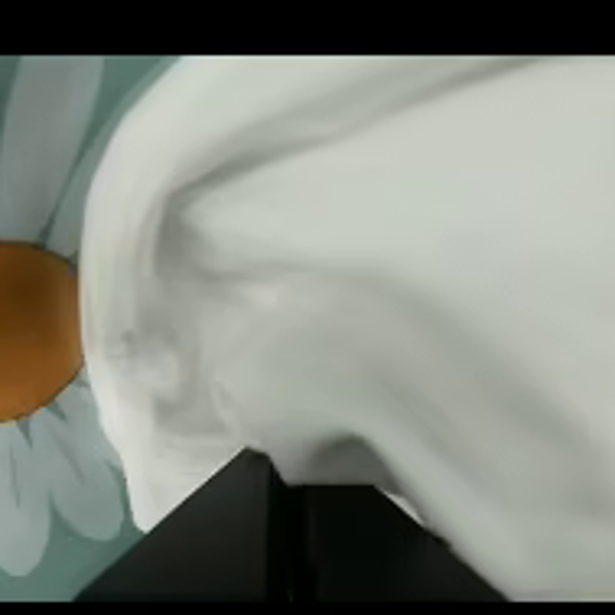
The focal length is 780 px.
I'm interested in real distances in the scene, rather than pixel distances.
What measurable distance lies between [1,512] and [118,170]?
0.082 meters

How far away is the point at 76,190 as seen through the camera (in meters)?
0.148

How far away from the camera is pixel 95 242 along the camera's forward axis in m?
0.154

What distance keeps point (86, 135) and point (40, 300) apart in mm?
34

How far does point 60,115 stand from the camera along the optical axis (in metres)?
0.140

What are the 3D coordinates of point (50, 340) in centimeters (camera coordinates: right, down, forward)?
(-5.3, 0.7, 16.0)

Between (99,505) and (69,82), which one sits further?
(99,505)

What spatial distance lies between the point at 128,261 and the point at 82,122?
2.9cm

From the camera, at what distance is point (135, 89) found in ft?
0.473

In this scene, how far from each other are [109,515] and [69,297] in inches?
2.40

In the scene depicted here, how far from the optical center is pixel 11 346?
0.512 ft

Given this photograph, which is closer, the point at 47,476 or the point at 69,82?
the point at 69,82

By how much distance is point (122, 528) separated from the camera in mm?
192

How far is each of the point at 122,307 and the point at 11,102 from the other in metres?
0.046

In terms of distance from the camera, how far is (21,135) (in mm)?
138

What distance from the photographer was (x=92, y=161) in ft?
0.482

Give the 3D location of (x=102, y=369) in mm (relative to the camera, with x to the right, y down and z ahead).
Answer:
(-44, 13, 167)

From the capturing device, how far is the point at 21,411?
0.538 ft

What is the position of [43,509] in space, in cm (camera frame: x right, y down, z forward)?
(-6.1, 4.7, 17.8)

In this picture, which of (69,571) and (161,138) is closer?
(161,138)

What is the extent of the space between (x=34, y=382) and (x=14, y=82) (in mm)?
62
